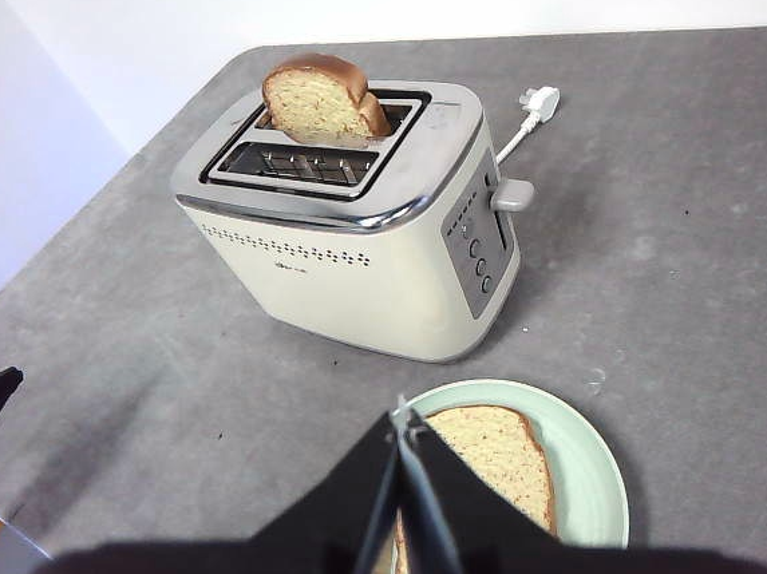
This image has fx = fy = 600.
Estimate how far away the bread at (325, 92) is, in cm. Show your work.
Real size ≈ 5.9 cm
Edge pixels: (324, 56), (327, 134)
Size in the image = √((327 − 324)² + (134 − 56)²) = 78 px
Distance = focal length × real size ÷ size in the image = 600 × 5.9 ÷ 78 = 45.4 cm
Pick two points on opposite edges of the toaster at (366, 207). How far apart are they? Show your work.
Real size ≈ 28.7 cm
Edge pixels: (175, 168), (516, 238)
Size in the image = √((516 − 175)² + (238 − 168)²) = 348 px
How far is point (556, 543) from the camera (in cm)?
8.0
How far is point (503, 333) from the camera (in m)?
0.519
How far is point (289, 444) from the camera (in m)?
0.519
